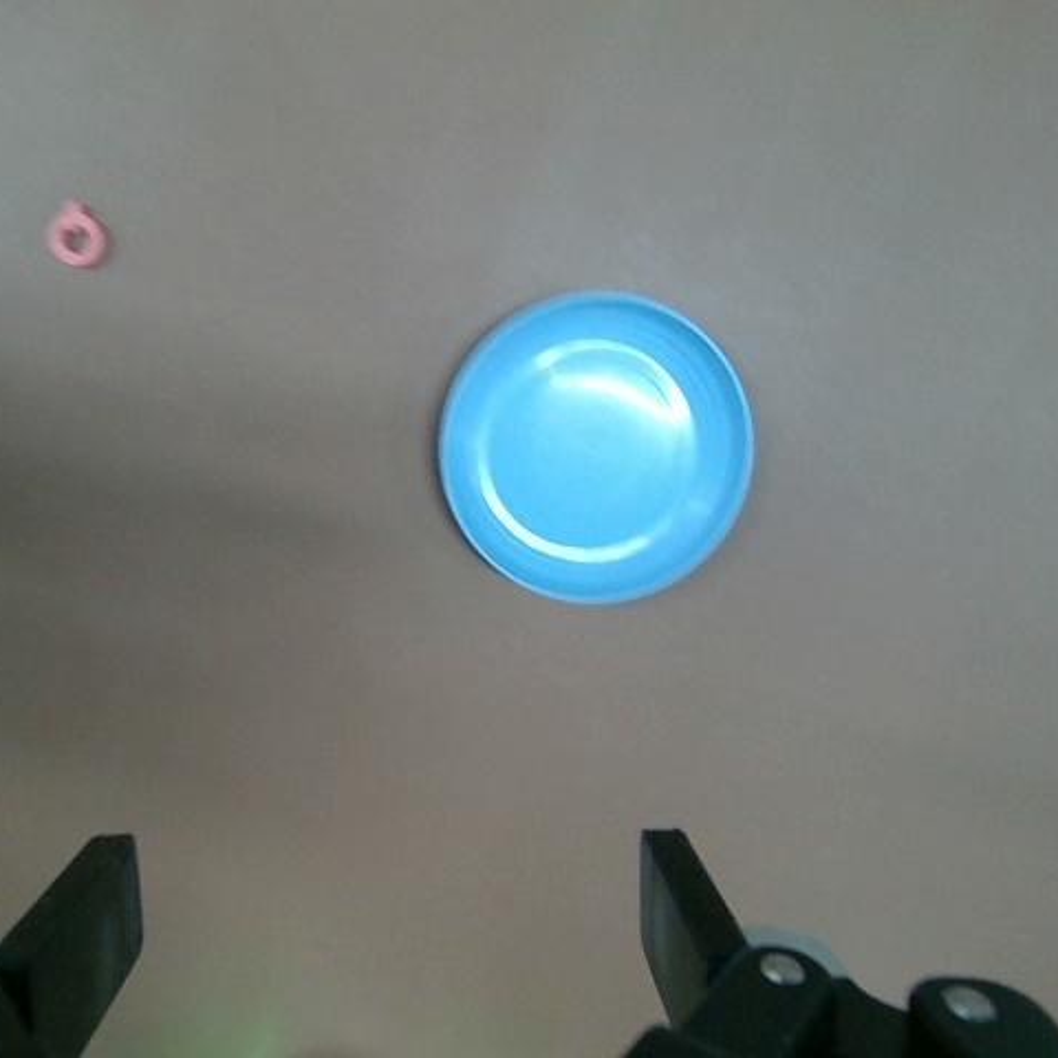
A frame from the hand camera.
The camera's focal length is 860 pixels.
Input: Determine the physical width of the blue plate. Give it in m.
Output: It's about 0.202 m across.
Input: distance from camera to the blue plate? Give it in m.
Output: About 0.563 m from the camera.
